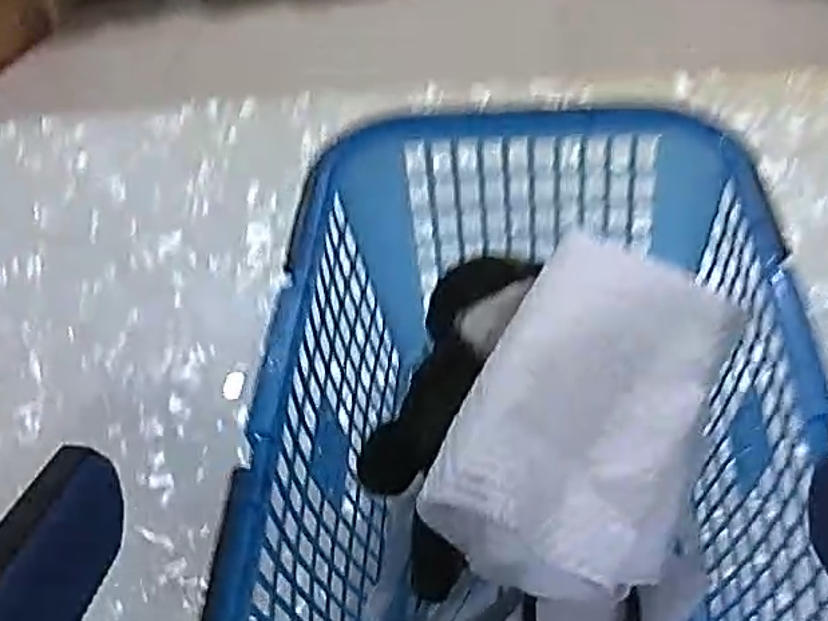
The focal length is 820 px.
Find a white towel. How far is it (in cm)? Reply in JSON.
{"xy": [570, 458], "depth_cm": 27.2}
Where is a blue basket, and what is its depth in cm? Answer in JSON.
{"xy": [347, 367], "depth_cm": 32.0}
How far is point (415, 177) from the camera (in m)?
0.371
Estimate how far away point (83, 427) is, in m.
0.392
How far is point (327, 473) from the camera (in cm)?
27.9
